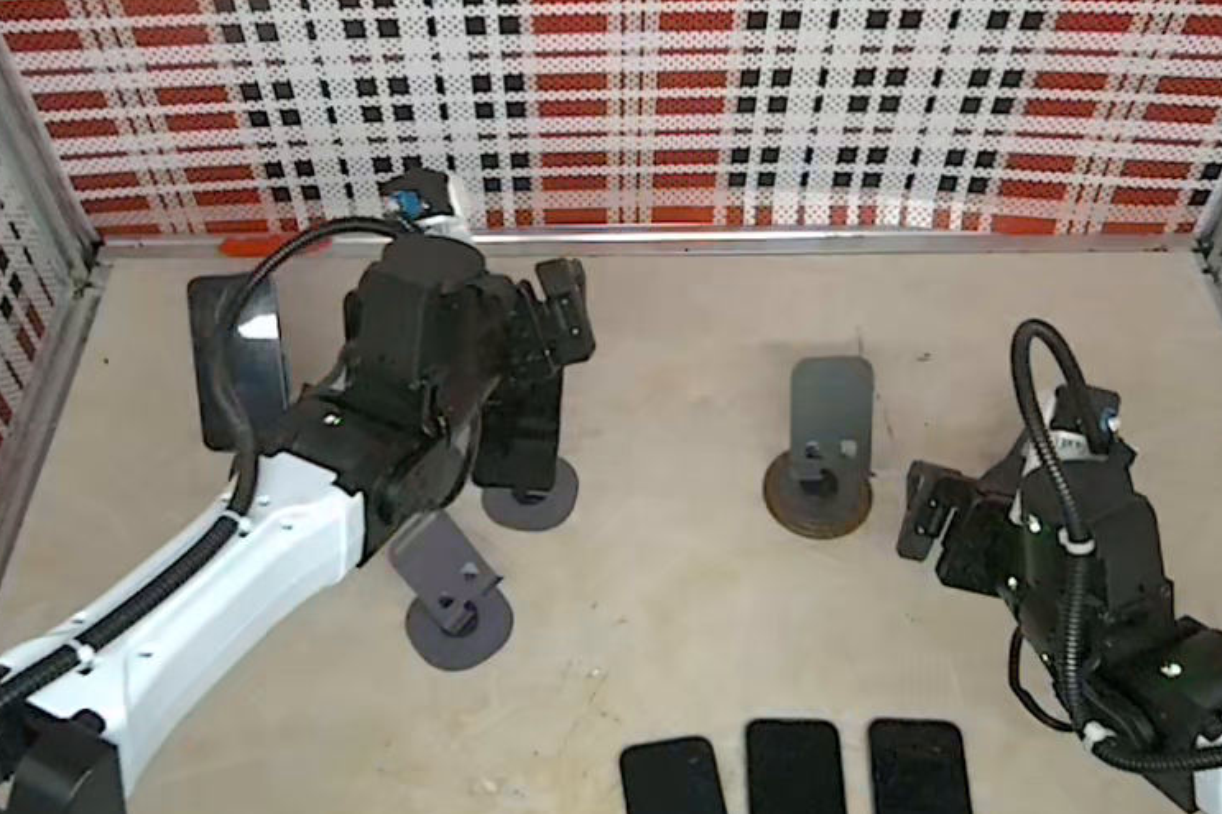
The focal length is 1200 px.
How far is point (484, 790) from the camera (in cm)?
88.3
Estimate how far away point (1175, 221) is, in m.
1.254
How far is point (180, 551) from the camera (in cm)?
53.9
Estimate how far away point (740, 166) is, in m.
1.238
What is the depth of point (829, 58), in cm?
112.7
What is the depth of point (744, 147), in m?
1.218
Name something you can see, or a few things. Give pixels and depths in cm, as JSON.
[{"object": "black phone", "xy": [796, 772], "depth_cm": 87.7}, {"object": "brown base phone stand", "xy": [823, 485], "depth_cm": 103.0}]
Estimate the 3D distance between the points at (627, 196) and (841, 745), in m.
0.614
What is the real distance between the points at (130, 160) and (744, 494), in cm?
68.7
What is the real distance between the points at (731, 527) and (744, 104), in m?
0.421
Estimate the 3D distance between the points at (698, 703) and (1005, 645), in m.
0.266
